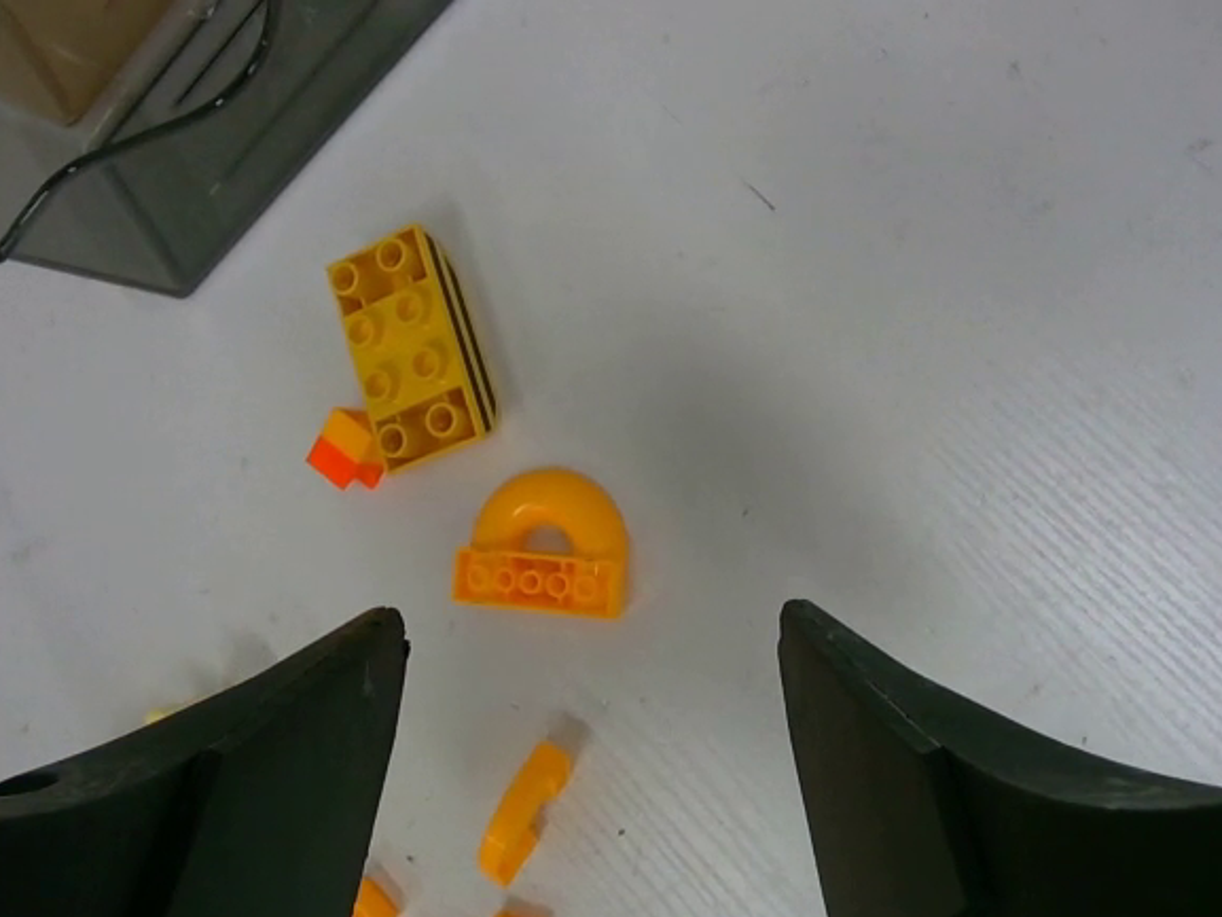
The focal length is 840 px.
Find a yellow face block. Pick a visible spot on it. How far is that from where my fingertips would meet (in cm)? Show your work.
Where the fingertips would meet: at (591, 622), depth ≈ 14.9 cm
Yellow face block: at (416, 354), depth ≈ 22.5 cm
Ahead = object depth - fingertip depth = 22.5 - 14.9 = 7.6 cm
Right of the fingertips ≈ -5.0 cm
Down from the fingertips ≈ -6.2 cm
Distance = √(ahead² + right² + down²) = √(7.6² + (-5.0)² + (-6.2)²) = 11.0 cm
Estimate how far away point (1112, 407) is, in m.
0.193
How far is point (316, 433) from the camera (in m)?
0.261
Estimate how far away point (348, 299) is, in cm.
23.7
